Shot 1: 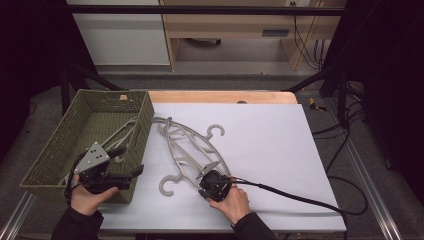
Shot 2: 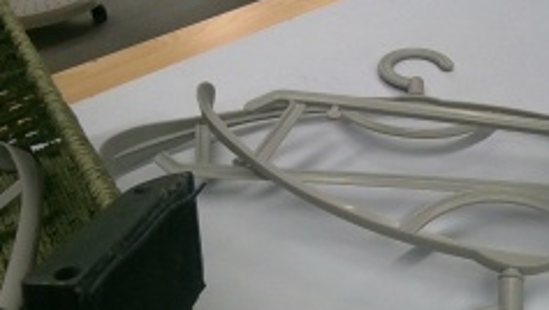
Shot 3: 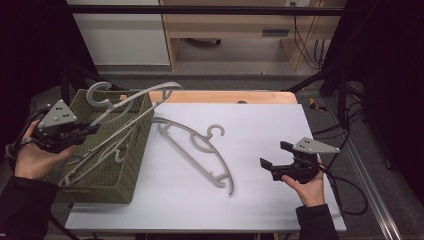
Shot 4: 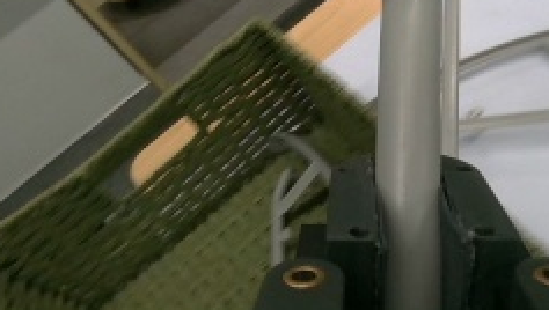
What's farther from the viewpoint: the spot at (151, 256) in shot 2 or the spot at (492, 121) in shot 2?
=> The spot at (492, 121) in shot 2.
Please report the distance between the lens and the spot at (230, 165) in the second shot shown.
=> 33.6 centimetres.
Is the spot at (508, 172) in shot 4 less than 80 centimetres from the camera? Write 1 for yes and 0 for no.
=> 1
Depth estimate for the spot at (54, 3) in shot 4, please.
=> 133.3 centimetres.
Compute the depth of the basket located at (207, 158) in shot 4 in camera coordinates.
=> 40.7 centimetres.
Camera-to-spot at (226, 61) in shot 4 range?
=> 36.9 centimetres.
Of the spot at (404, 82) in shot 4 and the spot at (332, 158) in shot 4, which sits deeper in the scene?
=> The spot at (332, 158) in shot 4.
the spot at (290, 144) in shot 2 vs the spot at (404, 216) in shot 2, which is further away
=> The spot at (290, 144) in shot 2.
